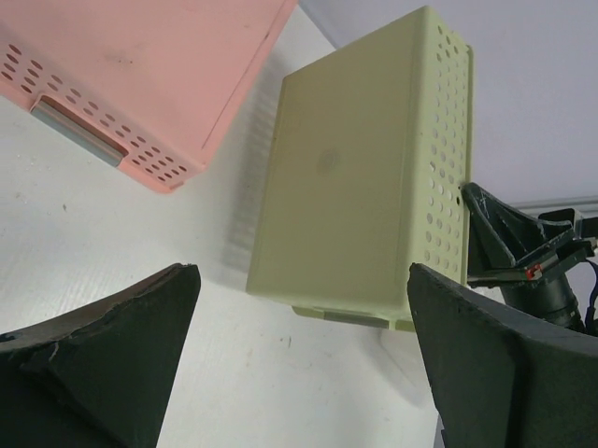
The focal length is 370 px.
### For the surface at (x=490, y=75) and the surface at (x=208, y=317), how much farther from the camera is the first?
0.18 meters

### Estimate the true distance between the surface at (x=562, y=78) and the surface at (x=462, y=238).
0.44 meters

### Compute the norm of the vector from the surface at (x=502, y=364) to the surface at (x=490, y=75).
0.66 meters

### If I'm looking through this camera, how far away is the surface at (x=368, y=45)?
0.37 meters

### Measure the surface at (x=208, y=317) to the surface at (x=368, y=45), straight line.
0.34 meters

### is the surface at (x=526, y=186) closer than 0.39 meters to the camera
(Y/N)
N

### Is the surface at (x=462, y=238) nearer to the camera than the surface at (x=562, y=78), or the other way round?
the surface at (x=462, y=238)

